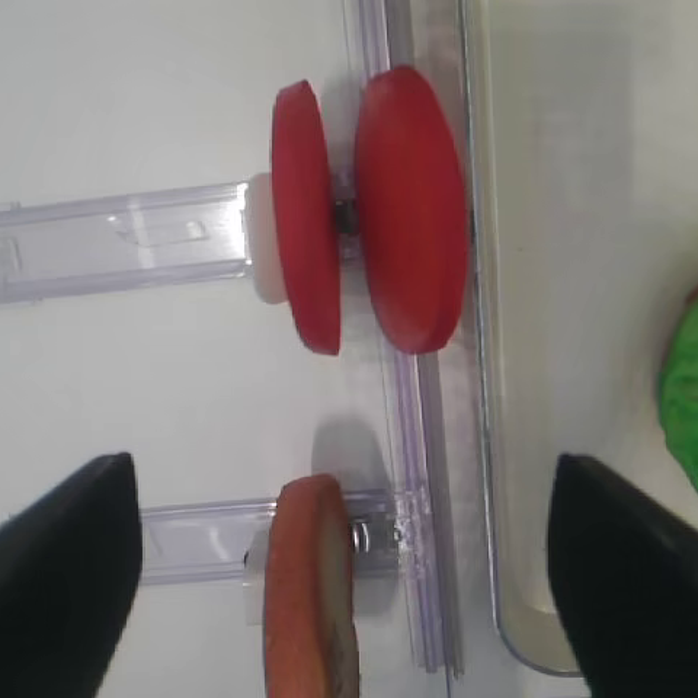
**Question:** Should the gripper go up or down in the onboard camera view so it's aimed squarely at the red tomato slice at (x=309, y=240)?
**Answer:** up

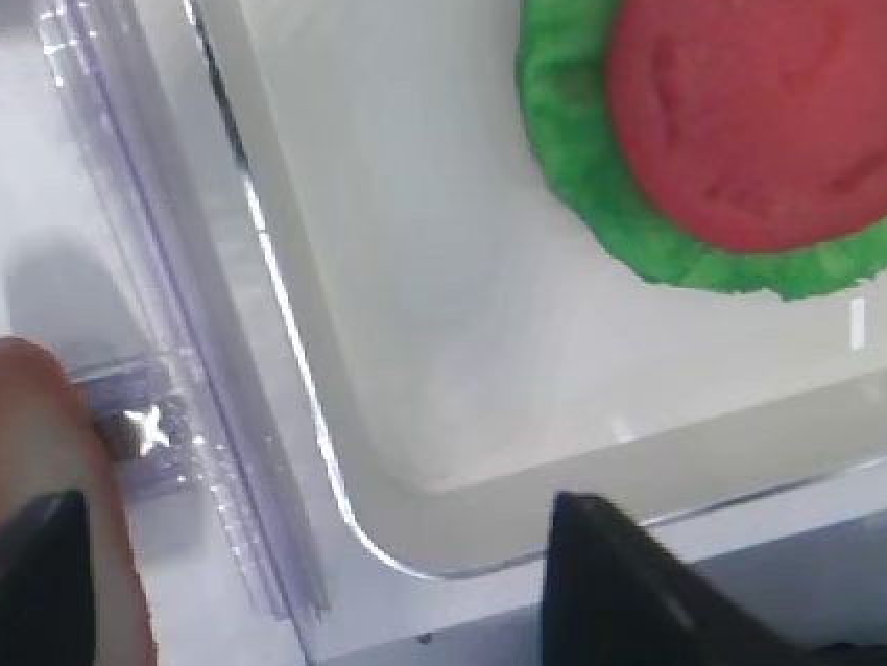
**Question:** Should the gripper go up or down in the onboard camera view so it's aimed squarely at the red tomato slice at (x=796, y=51)?
**Answer:** up

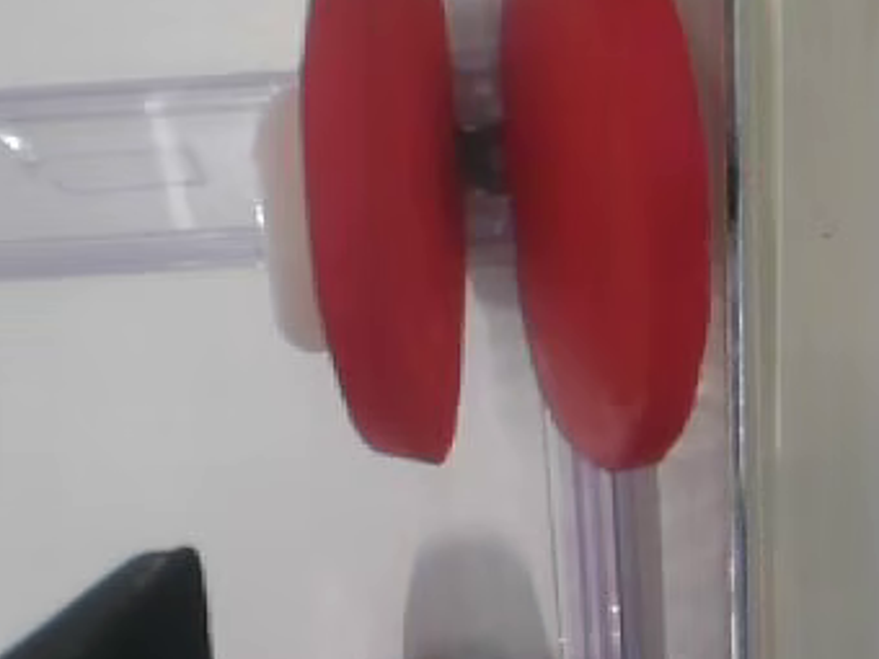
**Question:** Should the gripper go up or down in the onboard camera view so it's aimed squarely at the red tomato slice at (x=378, y=81)?
**Answer:** up

